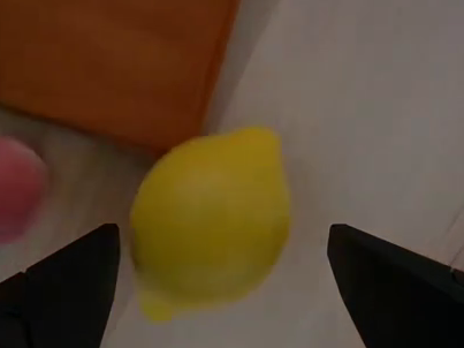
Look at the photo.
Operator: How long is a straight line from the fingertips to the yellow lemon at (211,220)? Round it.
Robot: approximately 1 in
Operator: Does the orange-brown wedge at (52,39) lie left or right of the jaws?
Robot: left
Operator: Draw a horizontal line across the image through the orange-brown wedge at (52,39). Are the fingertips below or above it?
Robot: below
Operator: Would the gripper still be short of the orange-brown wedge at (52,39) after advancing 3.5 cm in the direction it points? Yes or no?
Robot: no
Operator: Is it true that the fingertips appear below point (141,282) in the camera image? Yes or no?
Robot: no
